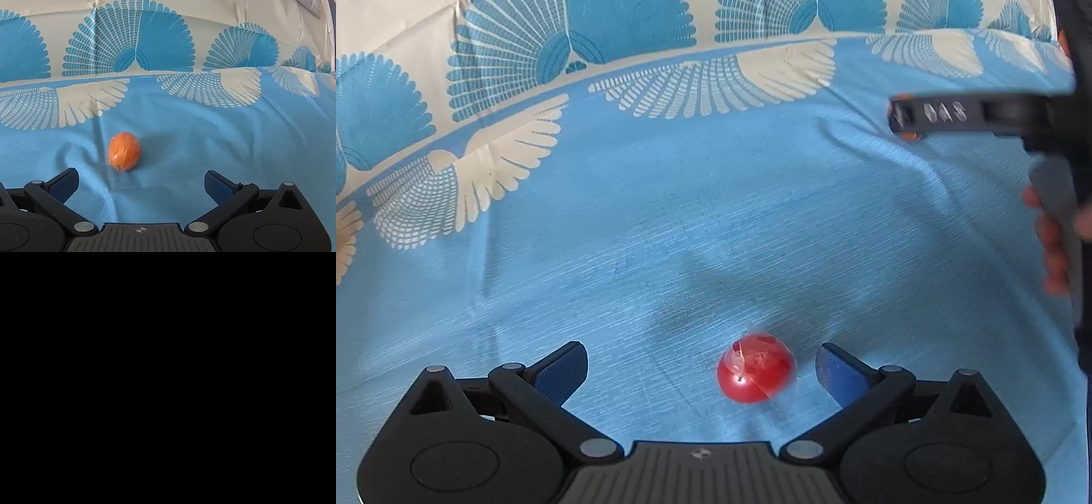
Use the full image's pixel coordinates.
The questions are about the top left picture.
The range from the camera to the small orange fruit at pixel [124, 151] is 19 centimeters.
The small orange fruit at pixel [124, 151] has a width of 4 centimeters.
